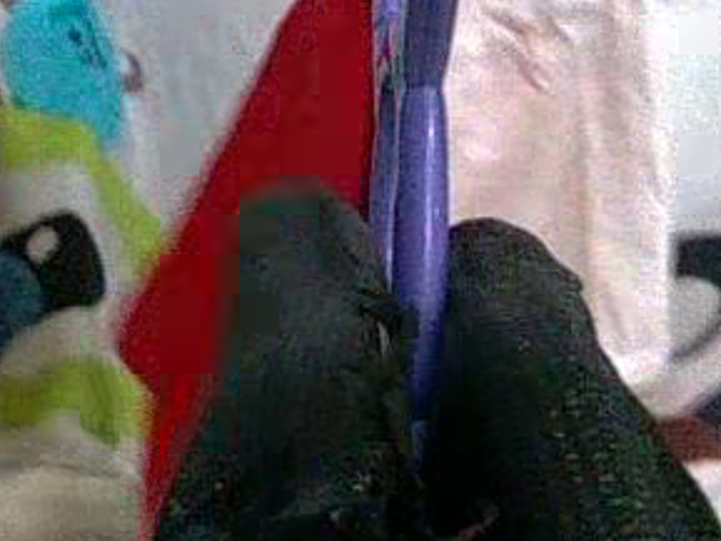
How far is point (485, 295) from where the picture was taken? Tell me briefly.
Estimated at 8.0 cm.
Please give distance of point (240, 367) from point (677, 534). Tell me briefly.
About 2.9 cm apart.
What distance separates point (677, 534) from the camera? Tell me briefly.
It's roughly 6.2 cm from the lens.
